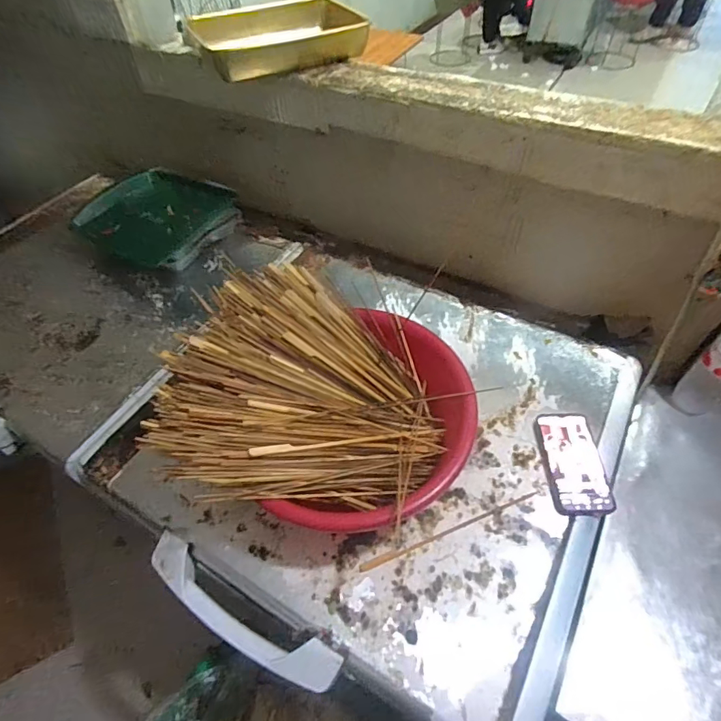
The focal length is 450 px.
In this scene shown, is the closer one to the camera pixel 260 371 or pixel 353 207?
pixel 260 371

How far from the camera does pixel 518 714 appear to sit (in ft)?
1.68

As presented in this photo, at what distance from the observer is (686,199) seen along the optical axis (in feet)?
2.13

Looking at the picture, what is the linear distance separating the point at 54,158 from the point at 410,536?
4.828 ft

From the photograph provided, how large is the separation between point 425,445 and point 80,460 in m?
0.58

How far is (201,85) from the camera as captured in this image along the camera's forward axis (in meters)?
0.97

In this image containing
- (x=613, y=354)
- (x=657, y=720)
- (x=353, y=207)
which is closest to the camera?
(x=657, y=720)

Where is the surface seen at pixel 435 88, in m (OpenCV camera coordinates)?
(0.124, -0.450, 0.754)

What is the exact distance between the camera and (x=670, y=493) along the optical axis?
75.3 cm

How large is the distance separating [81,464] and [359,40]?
90.7 centimetres

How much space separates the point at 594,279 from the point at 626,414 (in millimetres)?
244

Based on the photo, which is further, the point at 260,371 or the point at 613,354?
the point at 613,354

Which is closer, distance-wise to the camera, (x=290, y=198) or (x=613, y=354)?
(x=613, y=354)

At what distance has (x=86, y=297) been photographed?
1.01 metres

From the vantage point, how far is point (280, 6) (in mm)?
935

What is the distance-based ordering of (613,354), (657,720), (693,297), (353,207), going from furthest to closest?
(353,207)
(613,354)
(693,297)
(657,720)

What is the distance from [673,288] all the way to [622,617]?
0.51 m

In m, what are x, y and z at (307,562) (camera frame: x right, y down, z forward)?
(-0.074, 0.284, 0.625)

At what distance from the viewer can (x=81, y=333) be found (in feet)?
3.09

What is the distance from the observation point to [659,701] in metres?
0.58

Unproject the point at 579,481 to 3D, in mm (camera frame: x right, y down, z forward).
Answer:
(323, 180, 667)

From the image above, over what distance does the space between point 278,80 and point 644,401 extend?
921 millimetres

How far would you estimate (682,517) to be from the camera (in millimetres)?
728
